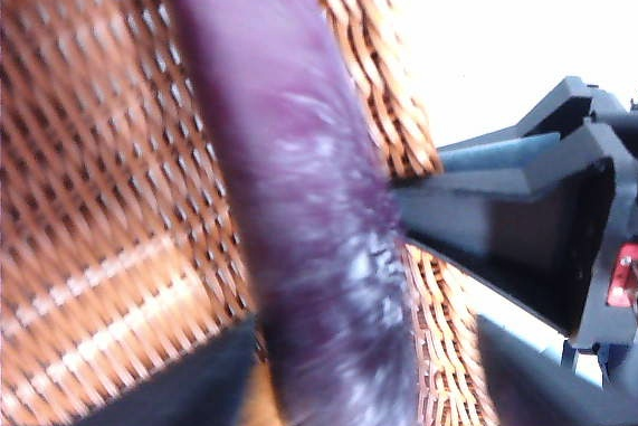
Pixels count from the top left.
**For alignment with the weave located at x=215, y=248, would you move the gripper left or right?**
Left, as far as I can tell.

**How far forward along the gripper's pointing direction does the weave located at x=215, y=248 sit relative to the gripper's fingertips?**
6.5 cm.

